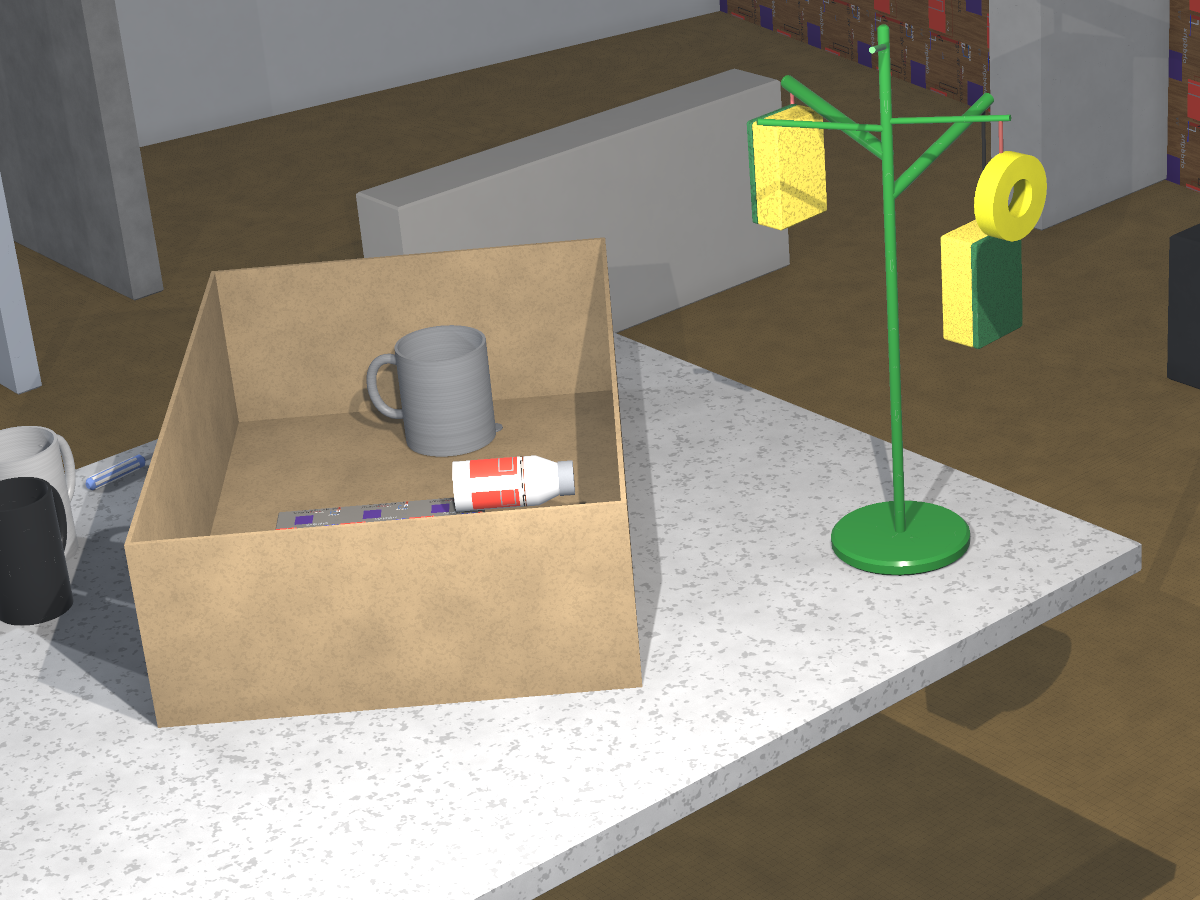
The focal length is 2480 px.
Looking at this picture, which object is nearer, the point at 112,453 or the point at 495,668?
the point at 495,668

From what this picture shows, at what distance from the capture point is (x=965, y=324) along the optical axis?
2.162 m

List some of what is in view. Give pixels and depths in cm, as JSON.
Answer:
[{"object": "bottle", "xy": [510, 482], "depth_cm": 212.1}, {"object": "sponge", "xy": [980, 286], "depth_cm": 214.1}]

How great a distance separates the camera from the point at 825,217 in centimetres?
480.8

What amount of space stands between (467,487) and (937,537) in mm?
422

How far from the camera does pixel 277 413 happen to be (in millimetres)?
2574

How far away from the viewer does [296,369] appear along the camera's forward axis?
2553 mm

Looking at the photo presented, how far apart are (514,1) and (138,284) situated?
1.571 meters

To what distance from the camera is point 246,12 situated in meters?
5.584

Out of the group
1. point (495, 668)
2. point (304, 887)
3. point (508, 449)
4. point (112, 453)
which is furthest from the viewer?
point (112, 453)

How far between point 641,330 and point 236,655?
2.418 meters

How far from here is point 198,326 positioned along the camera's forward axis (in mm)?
2379

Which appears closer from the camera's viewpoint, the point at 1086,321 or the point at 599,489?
the point at 599,489

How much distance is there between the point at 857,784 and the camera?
3.026 m

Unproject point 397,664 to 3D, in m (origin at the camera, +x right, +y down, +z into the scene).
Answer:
(-0.165, 0.175, 2.020)

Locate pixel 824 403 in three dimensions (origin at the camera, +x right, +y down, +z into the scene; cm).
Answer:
(36.5, -7.6, 403.3)

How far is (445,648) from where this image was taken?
2.015 meters

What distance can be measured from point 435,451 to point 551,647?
48.2 centimetres
